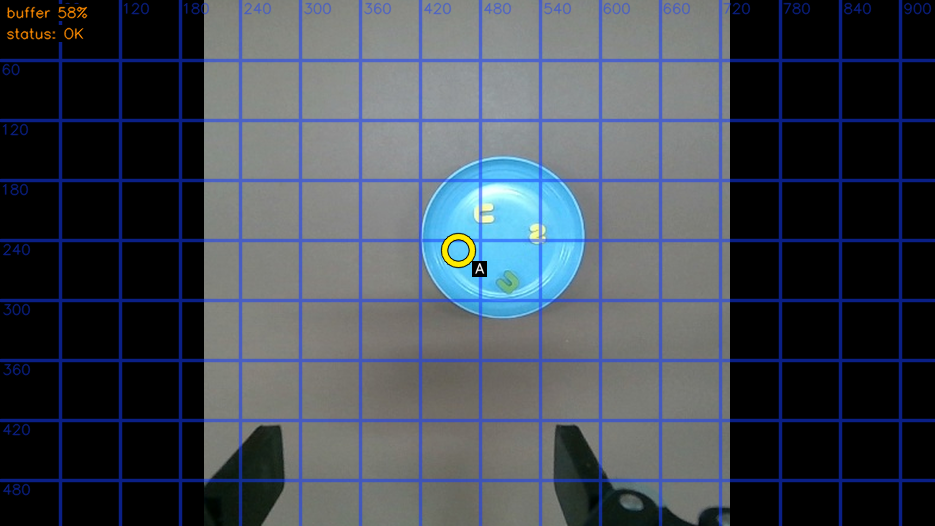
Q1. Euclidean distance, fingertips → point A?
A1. About 42.7 cm.

